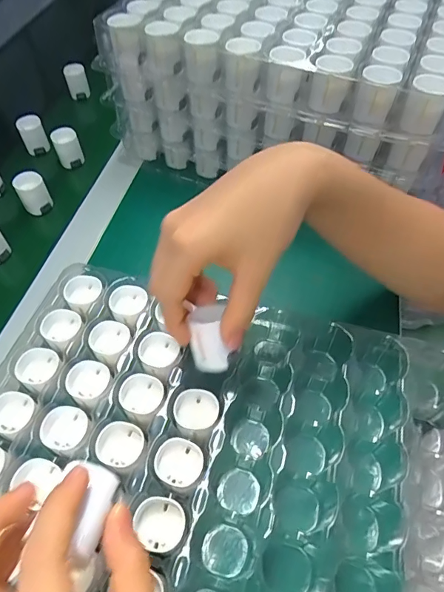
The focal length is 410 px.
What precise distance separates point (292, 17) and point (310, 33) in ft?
0.14

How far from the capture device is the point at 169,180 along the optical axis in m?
0.48

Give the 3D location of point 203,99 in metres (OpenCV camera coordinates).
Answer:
(-0.018, -0.190, 0.398)

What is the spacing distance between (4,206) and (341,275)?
1.268ft

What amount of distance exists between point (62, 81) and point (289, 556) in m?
0.63

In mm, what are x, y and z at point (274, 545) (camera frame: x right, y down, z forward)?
(34, 162, 267)

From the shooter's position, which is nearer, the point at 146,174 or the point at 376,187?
the point at 376,187

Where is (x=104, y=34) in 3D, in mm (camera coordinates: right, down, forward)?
(-110, -246, 387)

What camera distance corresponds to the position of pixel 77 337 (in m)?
0.32

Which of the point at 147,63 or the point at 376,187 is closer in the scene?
the point at 376,187

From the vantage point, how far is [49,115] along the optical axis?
607 millimetres

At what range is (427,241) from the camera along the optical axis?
29.7 centimetres

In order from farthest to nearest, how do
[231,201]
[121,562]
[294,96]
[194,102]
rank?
[194,102], [294,96], [231,201], [121,562]

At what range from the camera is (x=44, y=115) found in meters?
0.61

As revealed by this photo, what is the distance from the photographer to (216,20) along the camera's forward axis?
38.9 centimetres

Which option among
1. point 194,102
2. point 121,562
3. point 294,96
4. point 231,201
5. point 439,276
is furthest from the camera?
point 194,102

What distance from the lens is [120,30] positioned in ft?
1.24

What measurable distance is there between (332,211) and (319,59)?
0.17 metres

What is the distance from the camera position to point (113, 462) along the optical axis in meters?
0.27

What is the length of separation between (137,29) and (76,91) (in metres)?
0.27

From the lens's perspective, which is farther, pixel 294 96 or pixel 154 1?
pixel 154 1

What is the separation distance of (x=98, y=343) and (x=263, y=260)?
0.530 feet

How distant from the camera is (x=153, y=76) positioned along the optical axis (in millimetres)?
402
